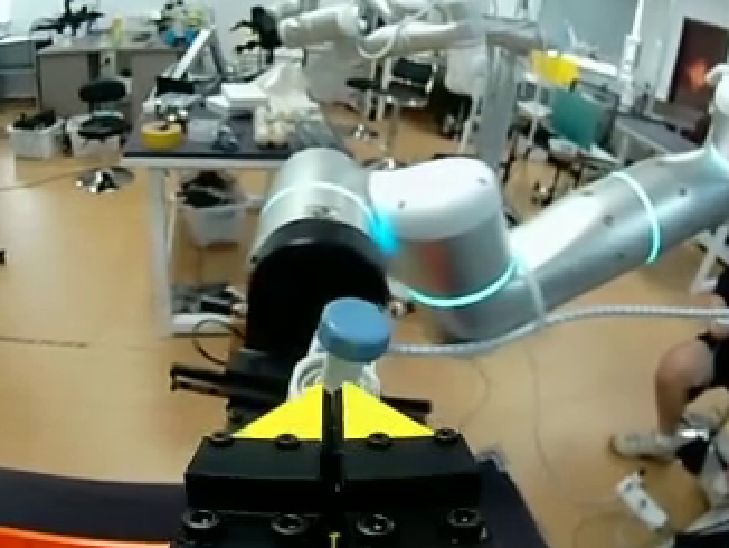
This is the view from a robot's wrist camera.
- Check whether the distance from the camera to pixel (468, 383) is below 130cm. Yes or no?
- no
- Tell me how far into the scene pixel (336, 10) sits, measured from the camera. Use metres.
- 1.183m
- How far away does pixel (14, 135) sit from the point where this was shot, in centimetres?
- 255.3cm
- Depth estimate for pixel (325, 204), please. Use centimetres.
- 34.6cm
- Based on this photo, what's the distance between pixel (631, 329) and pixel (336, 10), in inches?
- 81.5in
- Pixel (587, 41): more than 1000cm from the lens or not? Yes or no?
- no
